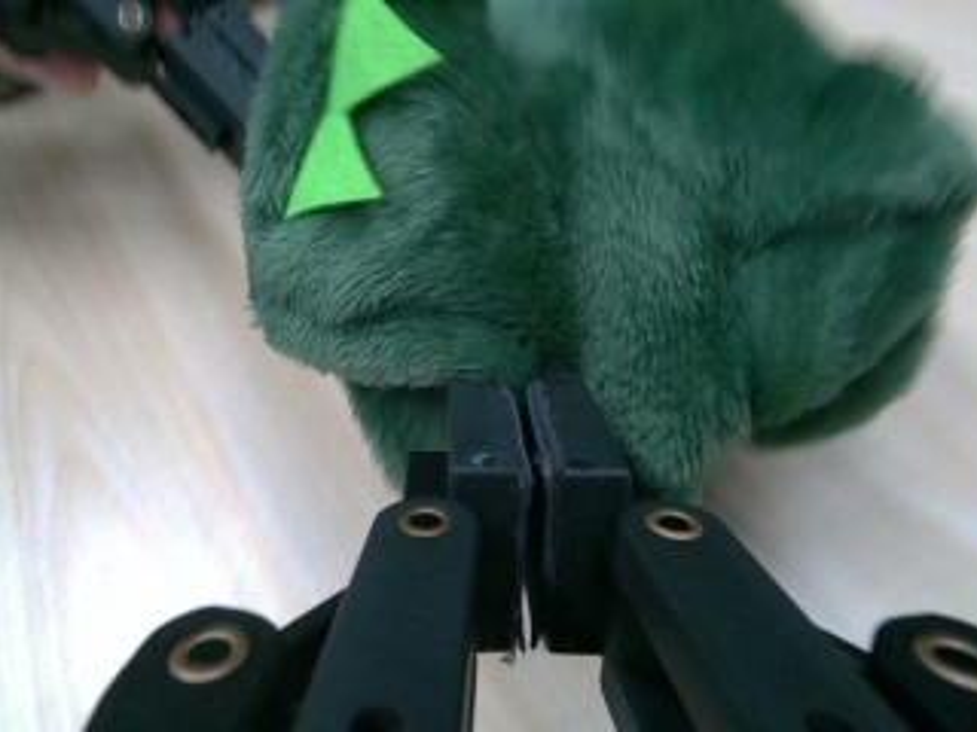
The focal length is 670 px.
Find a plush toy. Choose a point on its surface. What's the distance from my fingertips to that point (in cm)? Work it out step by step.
Where the fingertips would meet: at (497, 404), depth ≈ 11.2 cm
Plush toy: at (606, 187), depth ≈ 9.6 cm
Ahead = object depth - fingertip depth = 9.6 - 11.2 = -1.6 cm
Right of the fingertips ≈ 1.4 cm
Down from the fingertips ≈ -3.2 cm
Straight-line distance = sqrt(ahead^2 + right^2 + down^2) = sqrt((-1.6)^2 + 1.4^2 + (-3.2)^2) = 3.8 cm
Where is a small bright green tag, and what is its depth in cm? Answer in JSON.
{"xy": [386, 53], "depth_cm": 9.3}
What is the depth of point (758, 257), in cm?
11.0
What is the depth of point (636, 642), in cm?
6.9
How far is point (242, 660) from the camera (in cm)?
5.5
